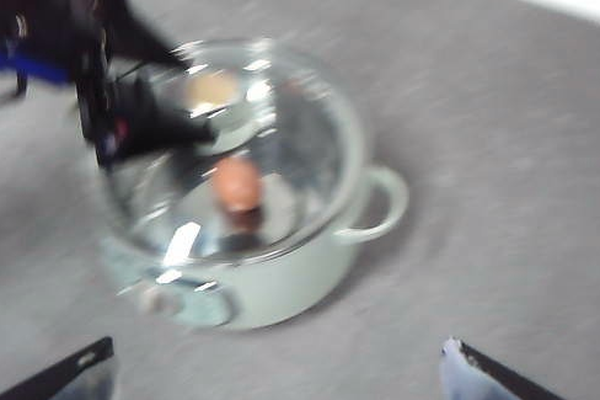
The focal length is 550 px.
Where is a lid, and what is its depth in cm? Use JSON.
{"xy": [242, 196], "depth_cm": 50.0}
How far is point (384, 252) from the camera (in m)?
0.555
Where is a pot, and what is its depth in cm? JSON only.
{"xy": [196, 264], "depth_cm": 39.9}
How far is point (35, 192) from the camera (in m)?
0.606
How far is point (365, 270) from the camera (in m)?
0.545
